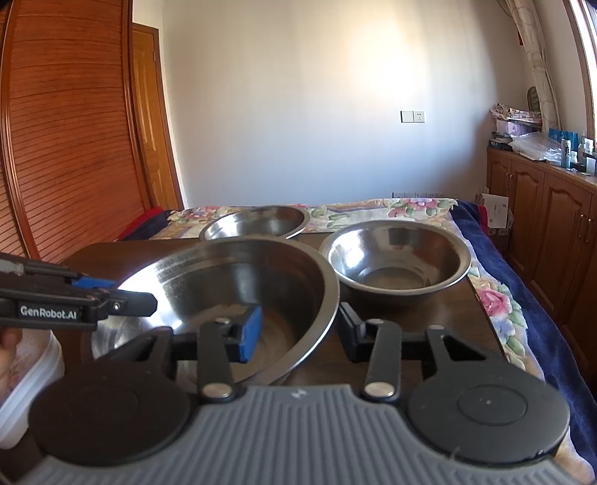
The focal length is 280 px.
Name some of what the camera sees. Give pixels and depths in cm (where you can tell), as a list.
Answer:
- largest bowl (231, 284): 20.2 cm
- louvred wooden door (67, 149)

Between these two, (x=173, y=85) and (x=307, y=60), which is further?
(x=173, y=85)

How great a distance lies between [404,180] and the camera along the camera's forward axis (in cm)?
185.0

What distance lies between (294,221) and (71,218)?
3.307 ft

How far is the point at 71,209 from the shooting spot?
0.789 m

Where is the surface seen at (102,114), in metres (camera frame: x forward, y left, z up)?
(0.878, 0.879, 0.579)

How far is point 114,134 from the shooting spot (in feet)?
3.197

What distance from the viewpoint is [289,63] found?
166.7 cm

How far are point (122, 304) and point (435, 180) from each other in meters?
2.032

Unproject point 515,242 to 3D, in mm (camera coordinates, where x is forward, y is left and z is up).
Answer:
(1298, -1286, 22)

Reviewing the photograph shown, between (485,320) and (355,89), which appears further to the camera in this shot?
(355,89)

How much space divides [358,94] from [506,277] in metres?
1.546

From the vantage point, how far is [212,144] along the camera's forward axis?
2051 millimetres

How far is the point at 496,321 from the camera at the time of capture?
48.5 centimetres

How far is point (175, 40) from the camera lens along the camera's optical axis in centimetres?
168.9

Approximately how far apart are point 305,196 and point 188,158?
41.80 inches

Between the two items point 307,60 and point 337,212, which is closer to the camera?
point 337,212

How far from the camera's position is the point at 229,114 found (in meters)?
1.919
